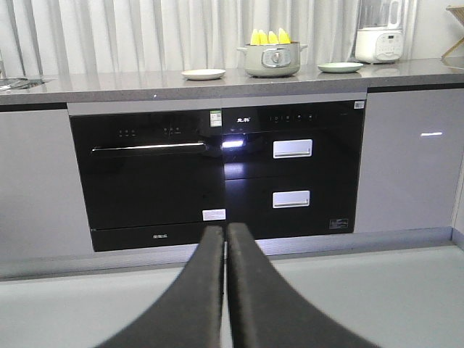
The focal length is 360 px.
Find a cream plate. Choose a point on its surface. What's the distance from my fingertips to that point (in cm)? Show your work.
Where the fingertips would meet: at (224, 249), depth ≈ 12.0 cm
Cream plate: at (204, 72), depth ≈ 166.5 cm
Forward = object depth - fingertip depth = 166.5 - 12.0 = 154.5 cm
Right of the fingertips ≈ -9.0 cm
Down from the fingertips ≈ -43.2 cm
Total distance = sqrt(forward^2 + right^2 + down^2) = sqrt(154.5^2 + (-9.0)^2 + (-43.2)^2) = 160.7 cm
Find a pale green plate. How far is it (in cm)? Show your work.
Location: (340, 67)
Edges: (318, 68), (360, 68)
Apparent size = 360 - 318 = 42 px
True size ≈ 17.8 cm
Distance = focal length * true size / apparent size = 360 * 17.8 / 42 = 152.6 cm
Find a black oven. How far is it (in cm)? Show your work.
Location: (146, 175)
Edges: (81, 181), (359, 161)
Apparent size = sqrt((359 - 81)^2 + (181 - 161)^2) = 279 px
True size ≈ 117.6 cm
Distance = focal length * true size / apparent size = 360 * 117.6 / 279 = 151.7 cm
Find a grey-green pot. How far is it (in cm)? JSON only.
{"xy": [272, 61], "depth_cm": 147.4}
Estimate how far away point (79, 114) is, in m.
1.39
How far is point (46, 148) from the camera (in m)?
1.42
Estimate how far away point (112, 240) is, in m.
1.59
